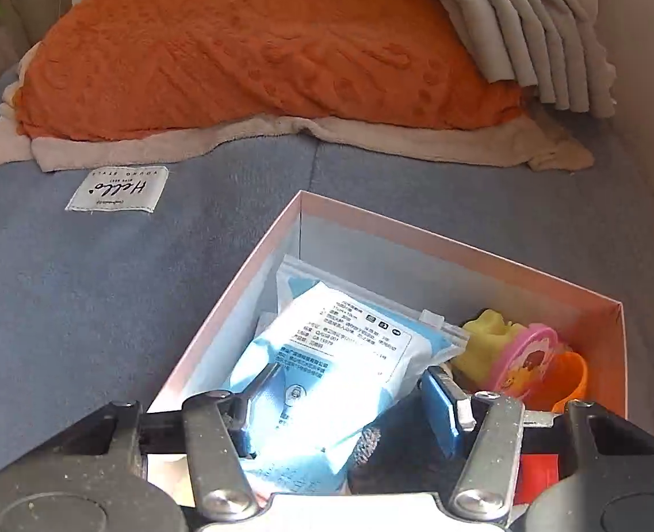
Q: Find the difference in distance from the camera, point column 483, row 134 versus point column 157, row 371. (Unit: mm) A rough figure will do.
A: 151
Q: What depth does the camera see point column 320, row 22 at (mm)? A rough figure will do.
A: 406
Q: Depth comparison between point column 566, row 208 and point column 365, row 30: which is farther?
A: point column 365, row 30
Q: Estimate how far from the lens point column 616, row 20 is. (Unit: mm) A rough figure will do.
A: 359
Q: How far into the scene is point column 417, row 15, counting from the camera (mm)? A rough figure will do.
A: 391
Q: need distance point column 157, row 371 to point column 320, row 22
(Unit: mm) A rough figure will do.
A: 376
